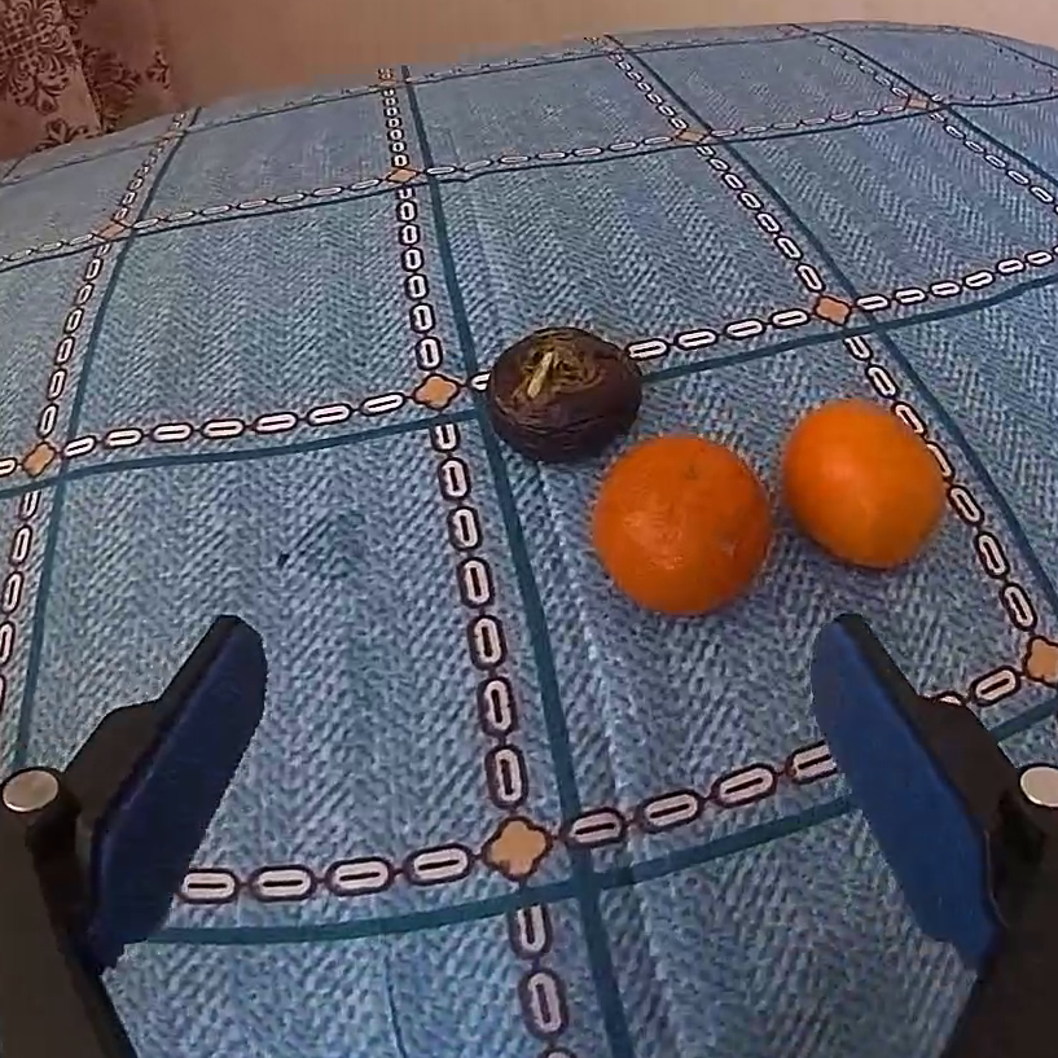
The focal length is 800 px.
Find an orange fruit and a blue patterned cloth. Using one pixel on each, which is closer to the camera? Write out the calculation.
Orange fruit: at (681, 516), depth ≈ 15.8 cm
Blue patterned cloth: at (538, 936), depth ≈ 12.4 cm
Compare the depths: 12.4 < 15.8
Closer: blue patterned cloth
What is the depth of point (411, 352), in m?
0.240
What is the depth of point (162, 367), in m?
0.238
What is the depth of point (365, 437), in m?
0.218
